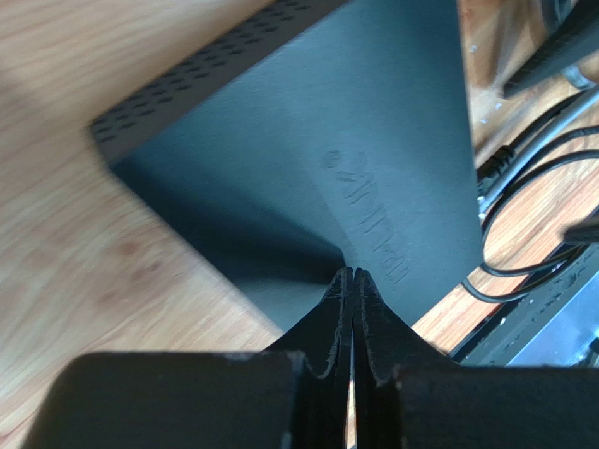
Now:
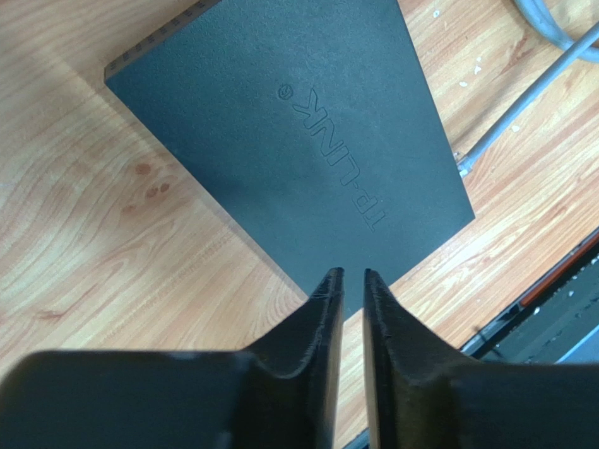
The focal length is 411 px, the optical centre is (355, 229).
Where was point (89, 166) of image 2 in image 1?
[54, 254]
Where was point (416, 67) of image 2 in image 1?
[465, 121]
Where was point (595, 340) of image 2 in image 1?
[542, 336]
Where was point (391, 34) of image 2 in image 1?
[449, 86]
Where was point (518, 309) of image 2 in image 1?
[486, 320]
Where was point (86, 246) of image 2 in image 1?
[47, 349]
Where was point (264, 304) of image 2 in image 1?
hidden
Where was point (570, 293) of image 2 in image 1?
[531, 301]
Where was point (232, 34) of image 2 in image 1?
[281, 96]
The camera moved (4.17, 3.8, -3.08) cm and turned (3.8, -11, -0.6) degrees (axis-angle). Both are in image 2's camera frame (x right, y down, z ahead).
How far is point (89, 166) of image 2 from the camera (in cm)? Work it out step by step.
Match in image 1: (54, 254)
Lens distortion: small
With the camera's turn undone = (54, 254) rotated by (-3.8, 11, 0.6) degrees = (160, 275)
Parallax in y = 275 - 166 = 109 px
Pixels from centre = 275 - 229 = 46 px
Depth = (focal length · move down - pixels from centre · move ahead) / parallax = (411 · 3.8 - 46 · (-3.08)) / 109 = (1561.8 - (-141.68)) / 109 = 1703.48 / 109 = 15.6 cm
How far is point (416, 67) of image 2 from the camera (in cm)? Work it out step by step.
Match in image 1: (465, 121)
Lens distortion: small
With the camera's turn undone = (465, 121) rotated by (-3.8, 11, 0.6) degrees = (554, 145)
Parallax in x = 554 - 416 = 138 px
Pixels from centre = 554 - 355 = 199 px
Depth = (focal length · move right - pixels from centre · move ahead) / parallax = (411 · 4.17 - 199 · (-3.08)) / 138 = (1713.87 - (-612.92)) / 138 = 2326.79 / 138 = 16.9 cm
